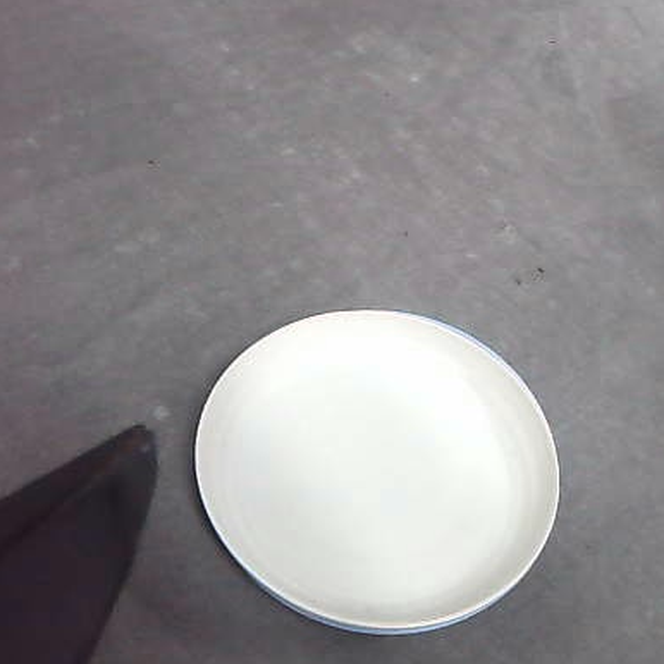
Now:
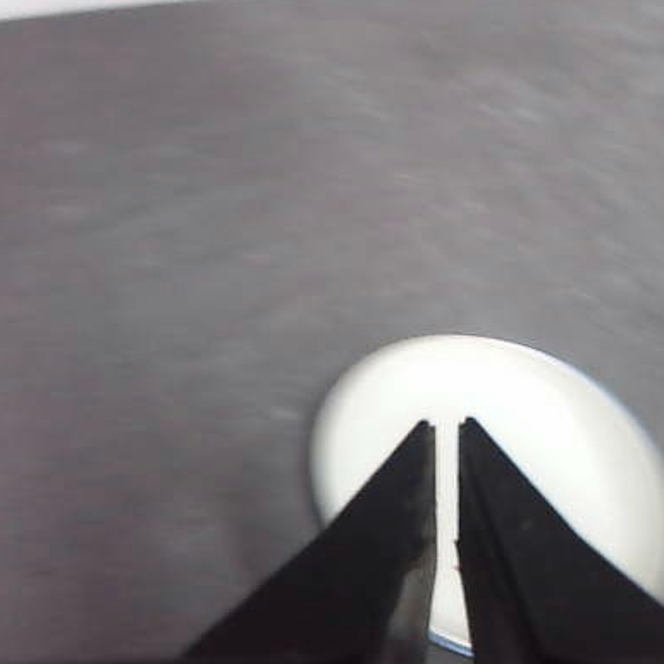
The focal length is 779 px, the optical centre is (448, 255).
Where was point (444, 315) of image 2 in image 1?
[331, 290]
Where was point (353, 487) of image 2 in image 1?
[241, 474]
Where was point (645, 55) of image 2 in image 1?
[528, 10]
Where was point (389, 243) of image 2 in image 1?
[271, 221]
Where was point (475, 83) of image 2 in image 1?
[355, 49]
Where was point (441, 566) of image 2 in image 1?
[335, 543]
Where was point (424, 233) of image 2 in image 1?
[307, 208]
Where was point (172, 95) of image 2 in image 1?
[28, 83]
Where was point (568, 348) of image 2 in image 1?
[458, 311]
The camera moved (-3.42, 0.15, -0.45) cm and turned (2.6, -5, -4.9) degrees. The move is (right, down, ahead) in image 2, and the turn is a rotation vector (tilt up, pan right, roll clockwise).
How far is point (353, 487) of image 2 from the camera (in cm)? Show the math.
Same point in image 1: (241, 474)
Lens distortion: small
Without the rotation = (241, 474) rotated by (-2.6, 5, 4.9) degrees = (291, 492)
Disparity in x = 291 − 353 = -62 px
Pixels from centre = 291 − 448 = -157 px
Depth = (focal length × move right − pixels from centre × move ahead) ÷ disparity = (779 × (-3.42) − (-157) × (-0.45)) ÷ (-62) = (-2664.18 − 70.65) ÷ (-62) = -2734.83 ÷ (-62) = 44.1 cm
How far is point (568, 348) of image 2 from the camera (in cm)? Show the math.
Same point in image 1: (458, 311)
Lens distortion: small
Without the rotation = (458, 311) rotated by (-2.6, 5, 4.9) degrees = (520, 351)
Disparity in x = 520 − 568 = -48 px
Pixels from centre = 520 − 448 = 72 px
Depth = (focal length × move right − pixels from centre × move ahead) ÷ disparity = (779 × (-3.42) − 72 × (-0.45)) ÷ (-48) = (-2664.18 − (-32.4)) ÷ (-48) = -2631.78 ÷ (-48) = 54.8 cm
